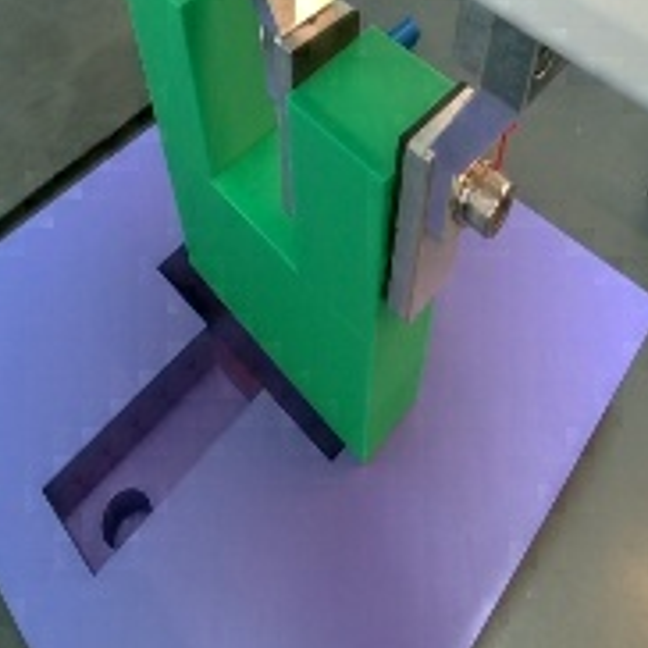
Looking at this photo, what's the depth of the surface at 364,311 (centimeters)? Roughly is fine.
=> 14 cm
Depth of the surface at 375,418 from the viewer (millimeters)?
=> 178 mm
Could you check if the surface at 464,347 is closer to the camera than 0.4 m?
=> yes
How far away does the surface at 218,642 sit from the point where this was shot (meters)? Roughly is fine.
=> 0.17 m
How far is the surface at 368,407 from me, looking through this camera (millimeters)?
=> 170 mm
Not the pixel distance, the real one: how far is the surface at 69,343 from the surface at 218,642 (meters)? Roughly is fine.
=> 0.11 m
